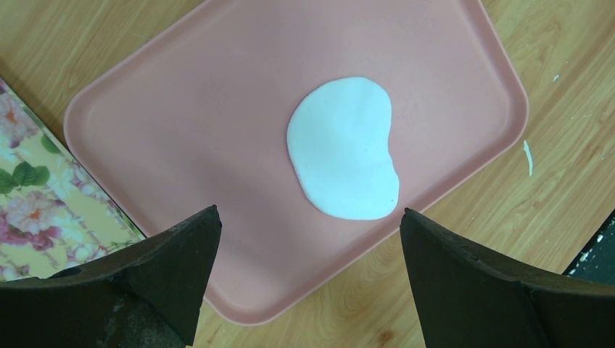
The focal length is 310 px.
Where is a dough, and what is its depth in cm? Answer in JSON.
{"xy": [340, 119], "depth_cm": 24.4}
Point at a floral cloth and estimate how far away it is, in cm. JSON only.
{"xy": [64, 225], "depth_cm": 23.2}
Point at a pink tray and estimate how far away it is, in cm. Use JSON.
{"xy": [175, 123], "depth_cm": 23.1}
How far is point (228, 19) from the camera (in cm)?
22.3
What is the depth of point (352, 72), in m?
0.242
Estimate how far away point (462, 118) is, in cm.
26.1
